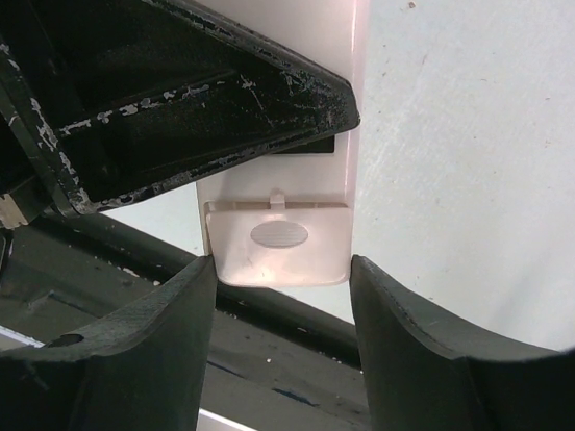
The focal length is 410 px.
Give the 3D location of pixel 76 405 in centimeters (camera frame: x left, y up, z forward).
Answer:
(2.8, -2.6, 5.4)

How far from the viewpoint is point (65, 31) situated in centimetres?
10.0

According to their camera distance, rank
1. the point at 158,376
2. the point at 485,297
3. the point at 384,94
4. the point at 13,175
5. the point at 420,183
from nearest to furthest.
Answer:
1. the point at 158,376
2. the point at 13,175
3. the point at 384,94
4. the point at 420,183
5. the point at 485,297

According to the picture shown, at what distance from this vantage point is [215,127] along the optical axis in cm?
11.4

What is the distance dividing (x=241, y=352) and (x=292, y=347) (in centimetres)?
5.0

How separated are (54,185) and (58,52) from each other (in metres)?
0.03

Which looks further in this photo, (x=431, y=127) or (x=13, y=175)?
(x=431, y=127)

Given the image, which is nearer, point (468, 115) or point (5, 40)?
point (5, 40)

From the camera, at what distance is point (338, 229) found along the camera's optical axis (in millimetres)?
138

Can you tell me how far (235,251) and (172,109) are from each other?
0.05m

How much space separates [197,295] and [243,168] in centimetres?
4.2

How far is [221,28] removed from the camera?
0.335 ft

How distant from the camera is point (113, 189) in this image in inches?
4.49

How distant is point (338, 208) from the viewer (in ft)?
0.44

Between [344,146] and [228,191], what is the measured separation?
0.132 feet

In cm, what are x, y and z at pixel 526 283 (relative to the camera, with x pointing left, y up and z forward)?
(-20.6, -5.9, 34.8)

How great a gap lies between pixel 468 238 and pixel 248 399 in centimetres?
26.3

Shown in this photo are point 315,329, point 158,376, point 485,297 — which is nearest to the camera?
point 158,376

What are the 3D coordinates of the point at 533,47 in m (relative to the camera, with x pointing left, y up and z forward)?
(-0.171, 0.117, 0.281)

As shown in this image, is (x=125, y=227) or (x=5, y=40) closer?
(x=5, y=40)

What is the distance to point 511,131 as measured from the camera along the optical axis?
30.3 centimetres

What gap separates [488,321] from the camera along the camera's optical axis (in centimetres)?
36.4

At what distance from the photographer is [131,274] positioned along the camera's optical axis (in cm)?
36.7
